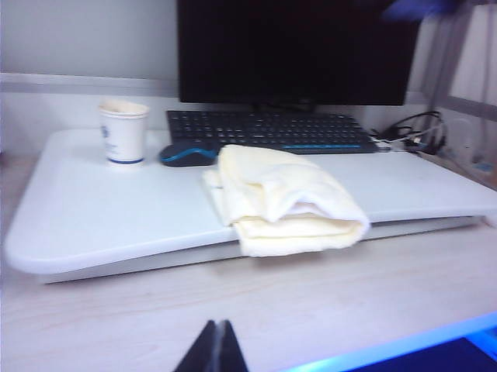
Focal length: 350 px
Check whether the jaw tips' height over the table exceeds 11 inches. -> no
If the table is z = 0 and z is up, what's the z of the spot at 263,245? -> approx. 2.2 inches
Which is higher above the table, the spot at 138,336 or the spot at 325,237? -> the spot at 325,237
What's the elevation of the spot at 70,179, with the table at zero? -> approx. 2.2 inches
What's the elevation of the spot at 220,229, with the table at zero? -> approx. 2.2 inches
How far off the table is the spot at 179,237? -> approx. 2.1 inches
